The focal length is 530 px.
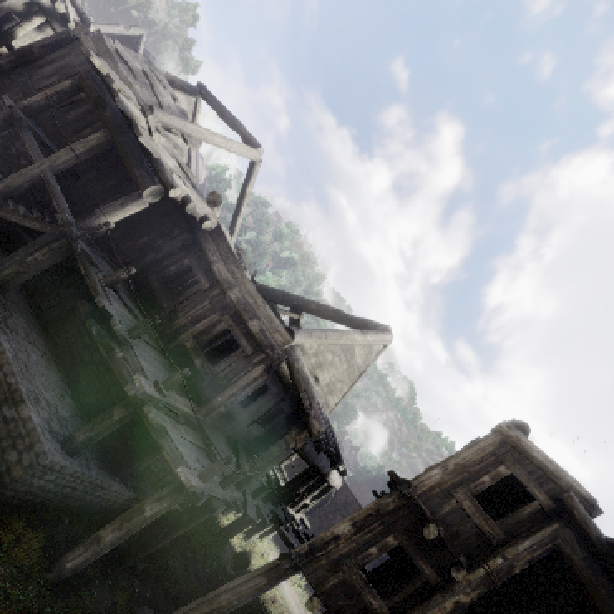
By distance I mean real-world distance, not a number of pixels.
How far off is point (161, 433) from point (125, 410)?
3.58 feet

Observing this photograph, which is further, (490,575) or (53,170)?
(53,170)

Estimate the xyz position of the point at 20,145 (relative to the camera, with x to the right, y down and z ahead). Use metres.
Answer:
(-9.23, -5.04, 17.78)

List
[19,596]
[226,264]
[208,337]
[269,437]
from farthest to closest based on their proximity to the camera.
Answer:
[269,437]
[226,264]
[208,337]
[19,596]

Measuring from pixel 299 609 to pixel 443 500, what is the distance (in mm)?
15905

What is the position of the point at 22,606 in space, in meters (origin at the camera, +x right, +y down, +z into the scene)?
(-5.14, 5.40, 8.72)

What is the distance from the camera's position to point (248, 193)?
23.1 meters

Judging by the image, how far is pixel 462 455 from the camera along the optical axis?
11.2 m

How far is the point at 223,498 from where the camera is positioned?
11064 millimetres

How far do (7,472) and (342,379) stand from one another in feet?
37.6

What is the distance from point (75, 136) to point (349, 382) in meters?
12.2

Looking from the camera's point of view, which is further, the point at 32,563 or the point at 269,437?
the point at 269,437

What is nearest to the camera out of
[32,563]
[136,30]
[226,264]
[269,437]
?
[32,563]

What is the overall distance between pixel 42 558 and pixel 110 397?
4.56 m

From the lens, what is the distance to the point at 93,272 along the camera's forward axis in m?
12.6

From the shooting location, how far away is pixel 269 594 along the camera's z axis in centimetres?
1957

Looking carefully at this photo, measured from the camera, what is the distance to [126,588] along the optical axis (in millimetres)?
11374

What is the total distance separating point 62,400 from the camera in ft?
41.2

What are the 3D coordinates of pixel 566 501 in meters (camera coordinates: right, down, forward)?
(5.20, 3.94, 10.32)

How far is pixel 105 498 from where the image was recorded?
1224 cm

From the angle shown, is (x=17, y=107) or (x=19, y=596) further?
(x=17, y=107)

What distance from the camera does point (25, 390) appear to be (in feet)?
34.9

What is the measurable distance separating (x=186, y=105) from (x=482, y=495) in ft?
64.9
